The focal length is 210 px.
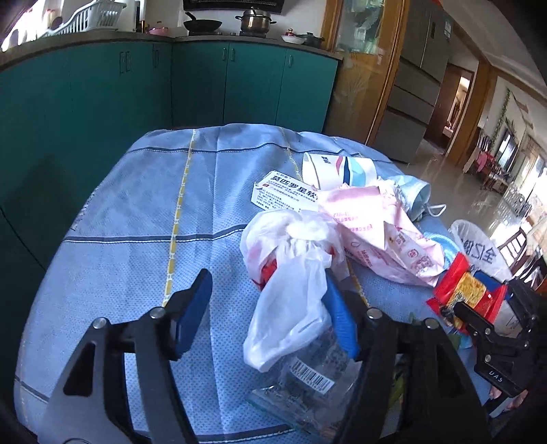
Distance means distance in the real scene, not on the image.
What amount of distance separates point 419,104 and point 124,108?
2240 millimetres

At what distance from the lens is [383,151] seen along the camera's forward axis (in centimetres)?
169.8

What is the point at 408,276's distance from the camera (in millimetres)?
147

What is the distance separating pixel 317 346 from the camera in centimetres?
12.4

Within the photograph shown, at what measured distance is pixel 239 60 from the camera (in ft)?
4.00

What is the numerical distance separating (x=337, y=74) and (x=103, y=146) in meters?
1.72

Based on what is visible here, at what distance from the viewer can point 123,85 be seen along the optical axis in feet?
2.07

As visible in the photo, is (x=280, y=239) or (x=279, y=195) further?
(x=279, y=195)

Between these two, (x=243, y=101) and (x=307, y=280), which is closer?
(x=307, y=280)

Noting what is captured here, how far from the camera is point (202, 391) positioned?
0.10 metres

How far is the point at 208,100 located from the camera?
1417 mm

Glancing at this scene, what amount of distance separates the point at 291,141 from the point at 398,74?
1.70m

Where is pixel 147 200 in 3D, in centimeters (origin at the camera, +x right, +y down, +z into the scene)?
(-13.3, -2.1, 21.1)

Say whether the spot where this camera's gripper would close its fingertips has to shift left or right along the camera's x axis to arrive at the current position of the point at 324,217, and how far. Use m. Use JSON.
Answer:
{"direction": "right", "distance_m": 0.039}

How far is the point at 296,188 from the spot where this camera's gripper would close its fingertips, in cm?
11.3

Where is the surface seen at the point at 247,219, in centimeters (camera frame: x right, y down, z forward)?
(-1.7, 0.0, 20.4)

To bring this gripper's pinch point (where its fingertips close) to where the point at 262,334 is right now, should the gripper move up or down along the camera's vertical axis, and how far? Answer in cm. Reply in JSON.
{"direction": "down", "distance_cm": 2.0}

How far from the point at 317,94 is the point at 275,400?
1830mm

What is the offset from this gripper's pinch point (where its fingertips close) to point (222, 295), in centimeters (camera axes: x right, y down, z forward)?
(-3.2, 2.1, 1.6)

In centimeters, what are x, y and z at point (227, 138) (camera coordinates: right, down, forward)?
(-6.3, -13.6, 33.1)

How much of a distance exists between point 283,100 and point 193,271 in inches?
65.97

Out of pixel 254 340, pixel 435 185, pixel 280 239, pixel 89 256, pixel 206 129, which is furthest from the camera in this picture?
pixel 435 185

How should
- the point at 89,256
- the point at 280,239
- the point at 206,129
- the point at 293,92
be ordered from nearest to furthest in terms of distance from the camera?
the point at 280,239
the point at 89,256
the point at 206,129
the point at 293,92

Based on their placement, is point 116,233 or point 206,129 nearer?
point 116,233

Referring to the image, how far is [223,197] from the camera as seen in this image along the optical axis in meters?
0.23

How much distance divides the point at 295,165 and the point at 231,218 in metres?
0.15

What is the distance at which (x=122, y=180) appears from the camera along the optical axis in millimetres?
228
